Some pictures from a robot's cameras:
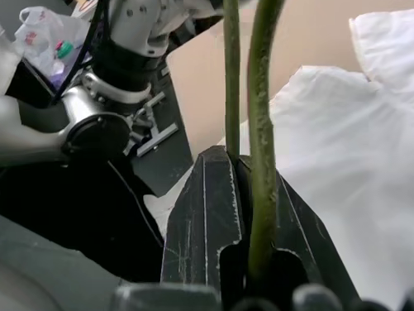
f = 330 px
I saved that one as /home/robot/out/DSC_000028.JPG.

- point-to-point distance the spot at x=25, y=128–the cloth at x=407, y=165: 0.323m
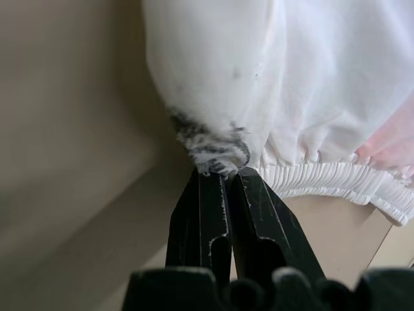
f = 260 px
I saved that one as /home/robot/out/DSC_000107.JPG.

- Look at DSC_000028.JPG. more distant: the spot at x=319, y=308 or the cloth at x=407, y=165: the cloth at x=407, y=165
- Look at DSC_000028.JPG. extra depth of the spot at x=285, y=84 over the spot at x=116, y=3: 0.132m
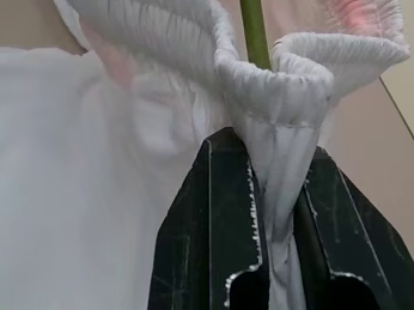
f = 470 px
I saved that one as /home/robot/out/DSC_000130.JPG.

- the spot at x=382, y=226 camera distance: 0.065m
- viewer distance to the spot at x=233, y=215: 0.064m
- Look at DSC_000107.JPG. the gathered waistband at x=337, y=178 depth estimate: 0.122m
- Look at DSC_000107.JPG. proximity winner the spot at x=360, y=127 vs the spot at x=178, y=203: the spot at x=178, y=203
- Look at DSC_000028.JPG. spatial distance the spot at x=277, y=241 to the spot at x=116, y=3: 0.256m
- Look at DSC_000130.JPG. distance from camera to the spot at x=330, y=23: 0.127m
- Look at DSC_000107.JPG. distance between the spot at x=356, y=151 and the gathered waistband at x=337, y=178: 0.015m
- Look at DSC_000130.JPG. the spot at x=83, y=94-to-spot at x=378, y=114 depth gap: 0.055m
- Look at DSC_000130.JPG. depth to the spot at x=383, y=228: 0.065m
